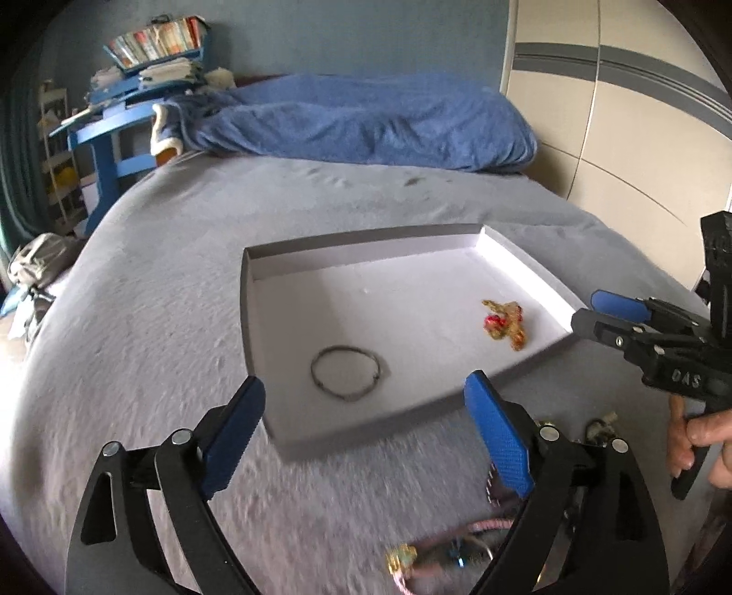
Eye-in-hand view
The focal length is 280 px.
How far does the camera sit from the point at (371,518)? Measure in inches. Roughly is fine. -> 5 inches
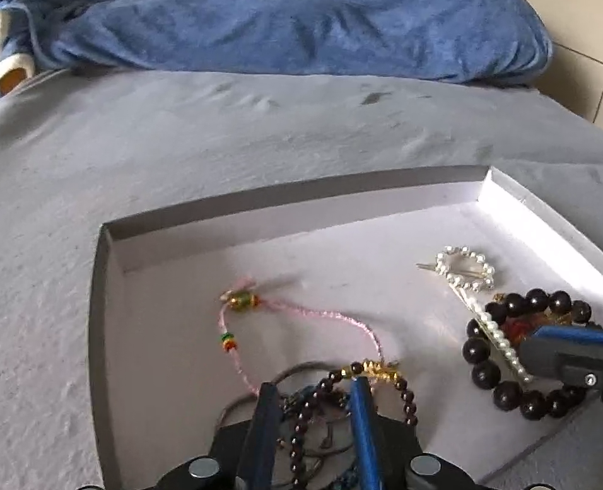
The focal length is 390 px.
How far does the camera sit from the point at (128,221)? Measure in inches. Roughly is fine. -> 8 inches
